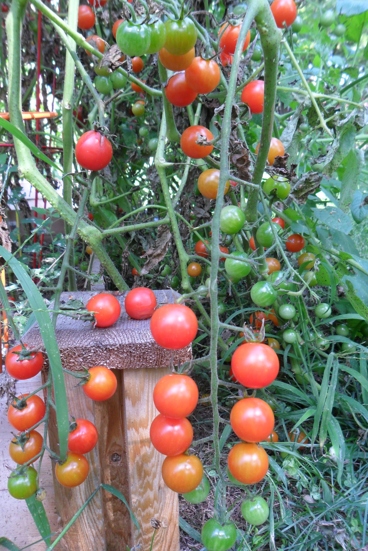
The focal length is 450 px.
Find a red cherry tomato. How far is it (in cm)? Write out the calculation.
Position in the image: (255, 365)
Opposite edges: (233, 354), (276, 375)
Apparent size = √((276 - 233)² + (375 - 354)²) = 48 px
True size ≈ 2.9 cm
Depth = focal length · true size / apparent size = 450 · 2.9 / 48 = 27.2 cm
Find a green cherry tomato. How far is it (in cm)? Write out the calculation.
Position in the image: (180, 36)
Opposite edges: (175, 55), (185, 17)
Apparent size = √((185 - 175)² + (55 - 17)²) = 39 px
True size ≈ 2.6 cm
Depth = focal length · true size / apparent size = 450 · 2.6 / 39 = 30.0 cm
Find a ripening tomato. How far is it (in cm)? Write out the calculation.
Position in the image: (173, 326)
Opposite edges: (150, 327), (197, 325)
Apparent size = √((197 - 150)² + (327 - 325)²) = 47 px
True size ≈ 2.9 cm
Depth = focal length · true size / apparent size = 450 · 2.9 / 47 = 27.8 cm
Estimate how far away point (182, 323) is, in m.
0.273
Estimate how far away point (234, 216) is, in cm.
33.9
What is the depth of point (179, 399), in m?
0.271
